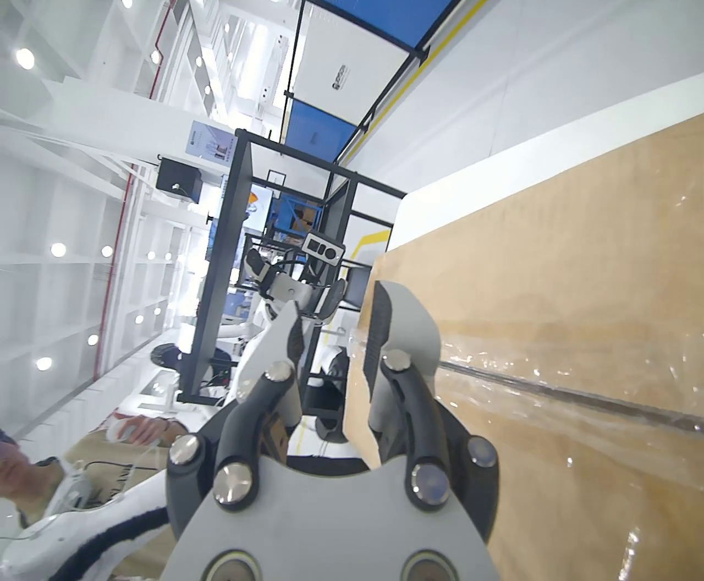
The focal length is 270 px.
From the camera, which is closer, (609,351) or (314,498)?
(314,498)

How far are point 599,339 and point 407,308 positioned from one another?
8.8cm

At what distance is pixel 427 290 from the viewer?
0.233 m

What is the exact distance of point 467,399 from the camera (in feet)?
0.559

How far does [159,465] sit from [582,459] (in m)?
1.040

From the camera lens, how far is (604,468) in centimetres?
9.7

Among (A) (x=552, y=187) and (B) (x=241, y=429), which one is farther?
(A) (x=552, y=187)

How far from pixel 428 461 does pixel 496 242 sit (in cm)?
15.5

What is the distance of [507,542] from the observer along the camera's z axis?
0.125 metres

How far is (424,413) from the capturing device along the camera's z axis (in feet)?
0.231

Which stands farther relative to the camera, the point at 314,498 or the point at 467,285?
the point at 467,285

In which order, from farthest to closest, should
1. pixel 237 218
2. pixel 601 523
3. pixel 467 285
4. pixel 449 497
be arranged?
pixel 237 218 → pixel 467 285 → pixel 601 523 → pixel 449 497

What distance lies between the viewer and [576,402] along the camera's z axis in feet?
0.366

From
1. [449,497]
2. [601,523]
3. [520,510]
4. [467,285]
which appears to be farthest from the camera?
[467,285]

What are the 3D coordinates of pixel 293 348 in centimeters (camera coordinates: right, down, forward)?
(-1.9, 2.2, 10.2)

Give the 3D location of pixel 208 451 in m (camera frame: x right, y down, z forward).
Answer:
(-0.034, 0.040, 0.066)

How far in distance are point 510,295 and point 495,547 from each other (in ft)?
0.438

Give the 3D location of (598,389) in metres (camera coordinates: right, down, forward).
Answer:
(0.107, 0.040, 0.105)

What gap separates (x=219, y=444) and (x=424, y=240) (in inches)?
9.13

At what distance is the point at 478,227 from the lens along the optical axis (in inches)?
7.40

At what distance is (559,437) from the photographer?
116 millimetres

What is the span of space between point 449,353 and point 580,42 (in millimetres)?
1509

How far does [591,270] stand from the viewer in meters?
0.115
